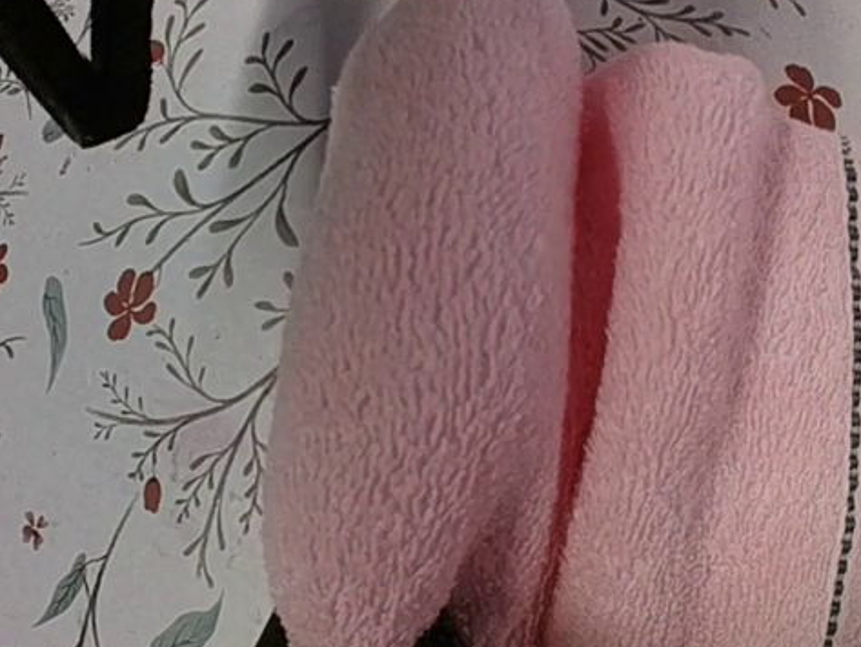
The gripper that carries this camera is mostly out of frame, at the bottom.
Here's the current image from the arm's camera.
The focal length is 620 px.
side-to-side offset of the pink towel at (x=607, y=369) from fingertips
Options: 4 cm to the left | 4 cm to the right
=> 4 cm to the right
In the image seen by the wrist camera, must the arm shift upward or downward to aim at the pink towel?
Options: up | down
=> up
